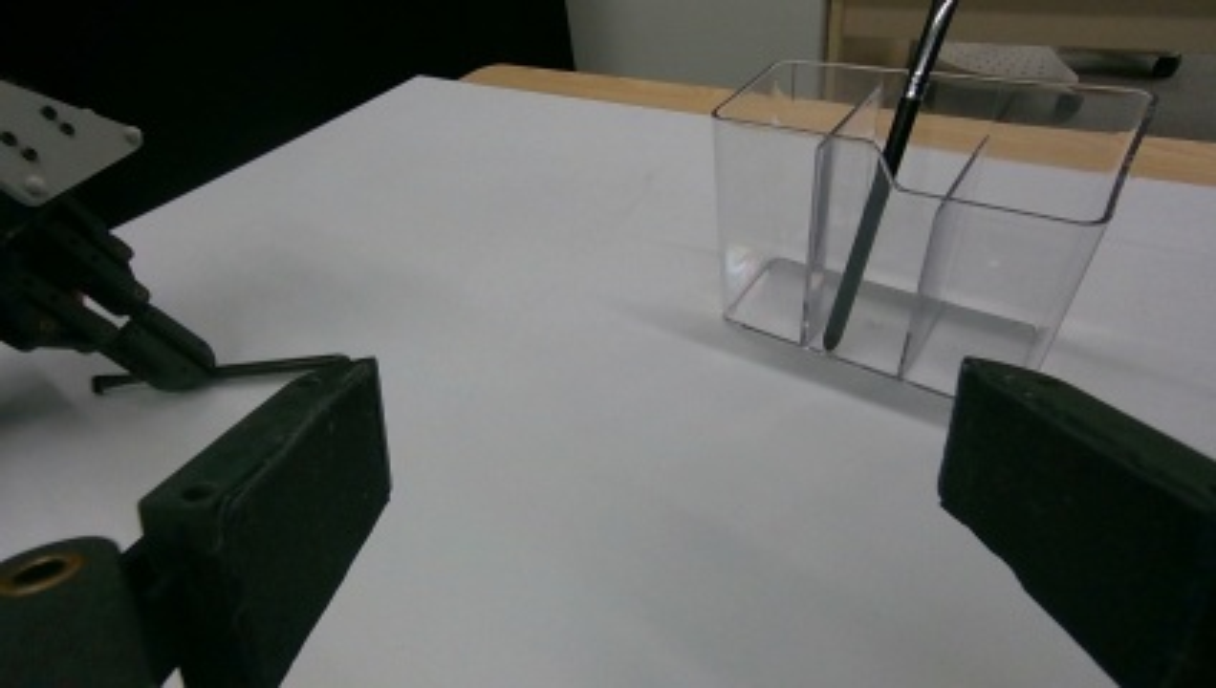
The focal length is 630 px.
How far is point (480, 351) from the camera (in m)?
0.308
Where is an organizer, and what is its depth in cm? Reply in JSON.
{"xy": [1008, 184], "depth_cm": 23.4}
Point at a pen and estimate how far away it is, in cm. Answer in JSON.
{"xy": [913, 93], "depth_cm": 22.6}
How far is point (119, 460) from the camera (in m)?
0.289
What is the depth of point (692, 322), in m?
0.299
